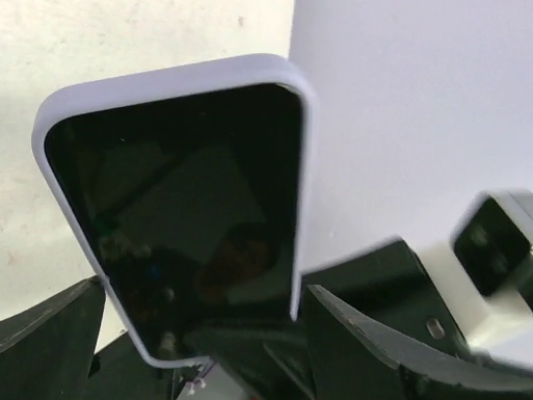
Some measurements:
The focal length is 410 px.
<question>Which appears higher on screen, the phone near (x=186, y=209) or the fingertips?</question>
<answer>The phone near (x=186, y=209) is higher in the photo.</answer>
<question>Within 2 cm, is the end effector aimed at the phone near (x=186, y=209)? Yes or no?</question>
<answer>No.</answer>
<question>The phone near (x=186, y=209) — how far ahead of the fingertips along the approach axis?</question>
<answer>Looks like 1.0 cm.</answer>
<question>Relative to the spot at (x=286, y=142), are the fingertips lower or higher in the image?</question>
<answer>In the image, the fingertips appear lower than the spot at (x=286, y=142).</answer>
